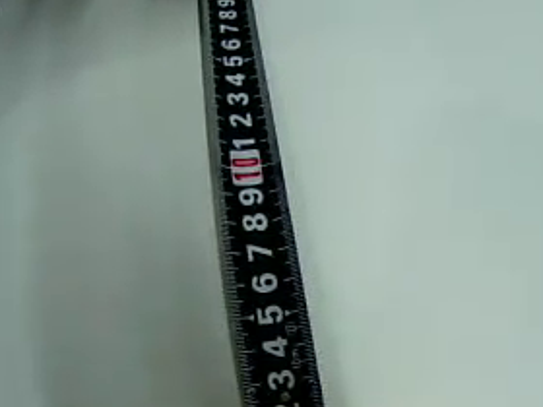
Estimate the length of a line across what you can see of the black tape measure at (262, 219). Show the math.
Actual size ≈ 2.2 cm
Edges: (220, 227), (289, 215)
Size in pixels = √((289 - 220)² + (227 - 215)²) = 70 px
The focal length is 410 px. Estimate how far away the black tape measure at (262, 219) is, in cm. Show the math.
Distance from the camera = focal length × actual size / size in pixels = 410 × 2.2 / 70 = 12.9 cm
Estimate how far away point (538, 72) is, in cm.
15.4
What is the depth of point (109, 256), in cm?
14.5
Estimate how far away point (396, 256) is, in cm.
13.9
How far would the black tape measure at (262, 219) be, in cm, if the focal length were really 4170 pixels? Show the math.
Distance from the camera = focal length × actual size / size in pixels = 4170 × 2.2 / 70 = 131.1 cm
